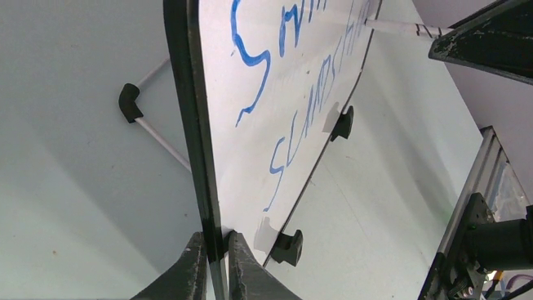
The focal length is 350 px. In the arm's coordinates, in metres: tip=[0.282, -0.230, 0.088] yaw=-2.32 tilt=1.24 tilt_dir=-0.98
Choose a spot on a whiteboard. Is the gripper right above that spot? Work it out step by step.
Whiteboard: at (277, 56)
Going straight down, the gripper lands at: (144, 262)
Error right in the image ≈ -0.006 m (as if seen from straight overhead; perspective puts the point's pixel right of the landing spot)
Error up in the image ≈ 0.058 m
Image right, in the arm's axes = (cos(yaw), sin(yaw)) = (cos(-2.32), sin(-2.32)) = (-0.681, -0.732)
Image up, in the arm's axes = (-sin(yaw), cos(yaw)) = (0.732, -0.681)
Move = error right × image right + error up × image up = -0.006 × (-0.681, -0.732) + 0.058 × (0.732, -0.681) = (0.047, -0.035) m
Goal = tip + move = (0.282, -0.230) + (0.047, -0.035) = (0.329, -0.265) m
Length of the move = √(0.047² + (-0.035)²) = 0.059 m
Lined up (within 0.02 m)? 0.059 ≥ 0.02, so no
